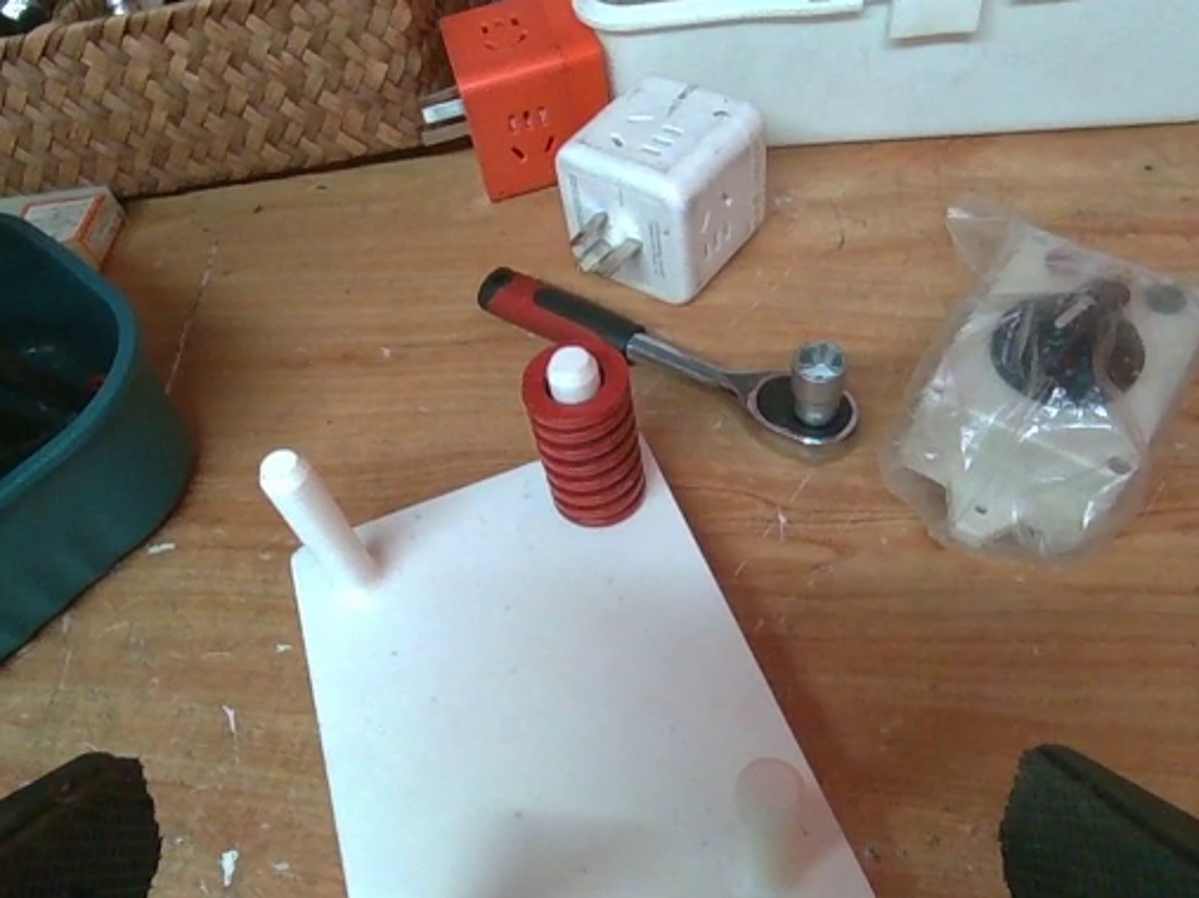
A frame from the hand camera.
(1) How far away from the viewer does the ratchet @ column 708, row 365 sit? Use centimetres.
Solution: Roughly 32 centimetres.
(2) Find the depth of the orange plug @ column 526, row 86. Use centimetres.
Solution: Roughly 36 centimetres.
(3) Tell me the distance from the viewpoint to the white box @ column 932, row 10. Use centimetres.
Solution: Roughly 33 centimetres.
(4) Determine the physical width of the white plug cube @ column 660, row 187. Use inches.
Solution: Roughly 3 inches.
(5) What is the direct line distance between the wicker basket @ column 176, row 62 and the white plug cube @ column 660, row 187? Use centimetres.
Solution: Roughly 23 centimetres.
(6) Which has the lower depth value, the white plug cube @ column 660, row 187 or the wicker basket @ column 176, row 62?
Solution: The white plug cube.
